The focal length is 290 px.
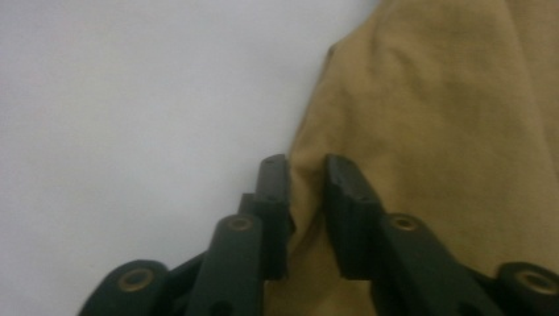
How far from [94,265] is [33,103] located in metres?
0.07

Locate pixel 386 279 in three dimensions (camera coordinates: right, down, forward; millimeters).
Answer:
(23, 27, 62)

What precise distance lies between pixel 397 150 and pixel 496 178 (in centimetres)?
3.1

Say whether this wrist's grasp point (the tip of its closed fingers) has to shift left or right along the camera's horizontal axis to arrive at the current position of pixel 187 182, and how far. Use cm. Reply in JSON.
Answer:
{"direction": "left", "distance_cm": 4.5}

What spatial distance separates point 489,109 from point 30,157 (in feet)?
0.55

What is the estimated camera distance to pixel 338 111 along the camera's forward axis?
0.10 metres

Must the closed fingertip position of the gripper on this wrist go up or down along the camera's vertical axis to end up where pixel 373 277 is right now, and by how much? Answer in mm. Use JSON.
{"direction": "down", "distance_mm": 23}

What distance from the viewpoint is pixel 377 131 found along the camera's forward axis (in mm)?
95

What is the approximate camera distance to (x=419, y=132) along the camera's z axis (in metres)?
0.10

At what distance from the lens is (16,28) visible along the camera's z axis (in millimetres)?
124

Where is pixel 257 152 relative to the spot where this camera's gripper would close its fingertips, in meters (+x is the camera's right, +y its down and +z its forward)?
(-0.018, -0.009, 0.005)

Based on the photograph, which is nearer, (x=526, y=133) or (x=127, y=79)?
(x=526, y=133)

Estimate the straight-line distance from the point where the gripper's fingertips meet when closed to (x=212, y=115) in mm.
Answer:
45

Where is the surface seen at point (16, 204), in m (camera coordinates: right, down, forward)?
(-0.100, 0.018, 0.108)

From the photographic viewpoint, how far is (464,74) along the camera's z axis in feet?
0.32

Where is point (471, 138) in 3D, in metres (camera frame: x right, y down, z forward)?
(0.063, -0.006, 0.093)

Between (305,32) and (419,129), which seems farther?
(305,32)

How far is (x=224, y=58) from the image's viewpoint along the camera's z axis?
12.6cm

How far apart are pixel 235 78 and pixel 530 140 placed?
0.11 m

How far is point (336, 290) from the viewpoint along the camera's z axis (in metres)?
0.09

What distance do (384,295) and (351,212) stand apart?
20 mm

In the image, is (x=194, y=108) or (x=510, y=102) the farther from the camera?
(x=194, y=108)

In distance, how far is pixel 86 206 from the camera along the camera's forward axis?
4.31 inches

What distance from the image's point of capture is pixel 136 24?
0.419 ft

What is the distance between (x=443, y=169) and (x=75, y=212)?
13.3 centimetres
